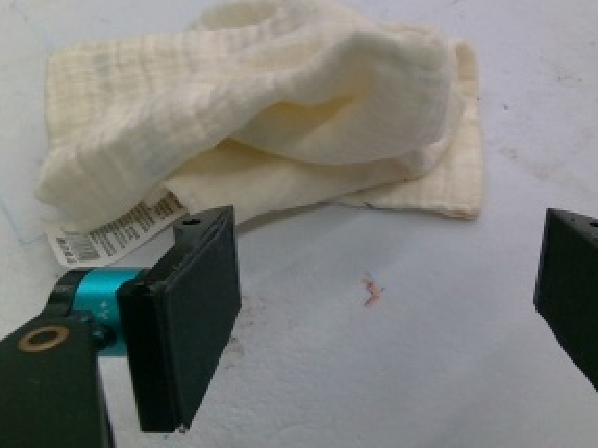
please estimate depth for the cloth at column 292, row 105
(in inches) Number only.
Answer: 5.8
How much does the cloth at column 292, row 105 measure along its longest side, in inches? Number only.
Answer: 7.2
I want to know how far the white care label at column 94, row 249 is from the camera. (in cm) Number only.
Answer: 17.3
